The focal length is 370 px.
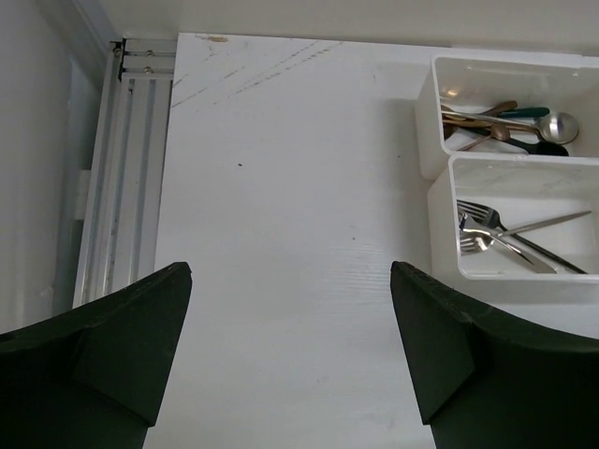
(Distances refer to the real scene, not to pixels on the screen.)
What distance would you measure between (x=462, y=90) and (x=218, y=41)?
361mm

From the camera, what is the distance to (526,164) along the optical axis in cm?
42.3

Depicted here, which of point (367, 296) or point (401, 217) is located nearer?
point (367, 296)

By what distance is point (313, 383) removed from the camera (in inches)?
16.66

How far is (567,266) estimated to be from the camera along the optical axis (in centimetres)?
48.1

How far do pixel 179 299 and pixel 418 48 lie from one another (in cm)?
57.9

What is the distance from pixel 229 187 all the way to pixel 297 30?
26.4 centimetres

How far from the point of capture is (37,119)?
19.83 inches

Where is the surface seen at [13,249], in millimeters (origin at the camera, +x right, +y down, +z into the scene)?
(-364, 25, 456)

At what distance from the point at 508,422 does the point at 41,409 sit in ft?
0.28

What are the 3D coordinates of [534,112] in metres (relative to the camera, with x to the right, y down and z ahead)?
(0.344, -0.173, 0.535)

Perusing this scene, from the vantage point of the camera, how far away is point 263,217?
1.554 feet

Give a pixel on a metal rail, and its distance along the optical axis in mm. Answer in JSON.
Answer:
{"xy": [122, 178], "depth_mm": 495}

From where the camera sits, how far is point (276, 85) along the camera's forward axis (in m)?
0.53

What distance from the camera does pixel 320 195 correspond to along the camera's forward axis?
1.600 ft

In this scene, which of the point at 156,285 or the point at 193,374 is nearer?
the point at 156,285

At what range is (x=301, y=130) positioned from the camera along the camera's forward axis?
1.683 ft
